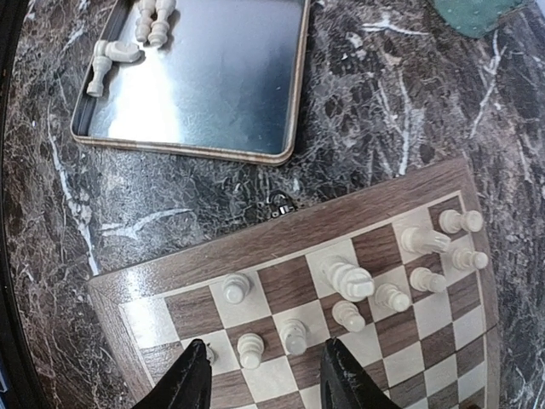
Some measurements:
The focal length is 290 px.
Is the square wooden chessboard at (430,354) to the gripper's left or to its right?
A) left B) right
B) right
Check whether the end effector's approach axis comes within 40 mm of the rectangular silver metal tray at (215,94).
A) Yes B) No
B) No
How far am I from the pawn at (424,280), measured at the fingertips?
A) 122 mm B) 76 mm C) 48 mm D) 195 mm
A) 122 mm
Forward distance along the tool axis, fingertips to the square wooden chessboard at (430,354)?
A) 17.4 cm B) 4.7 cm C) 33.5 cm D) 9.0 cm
B) 4.7 cm
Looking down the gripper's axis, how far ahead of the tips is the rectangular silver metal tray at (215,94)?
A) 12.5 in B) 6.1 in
B) 6.1 in
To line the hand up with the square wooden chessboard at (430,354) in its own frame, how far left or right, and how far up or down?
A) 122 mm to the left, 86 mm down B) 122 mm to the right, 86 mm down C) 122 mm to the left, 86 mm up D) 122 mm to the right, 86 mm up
B) 122 mm to the right, 86 mm down
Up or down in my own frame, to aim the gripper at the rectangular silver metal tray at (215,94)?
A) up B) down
A) up
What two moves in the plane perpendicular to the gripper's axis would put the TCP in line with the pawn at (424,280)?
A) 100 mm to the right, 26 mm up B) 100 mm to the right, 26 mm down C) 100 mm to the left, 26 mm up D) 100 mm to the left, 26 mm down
B) 100 mm to the right, 26 mm down
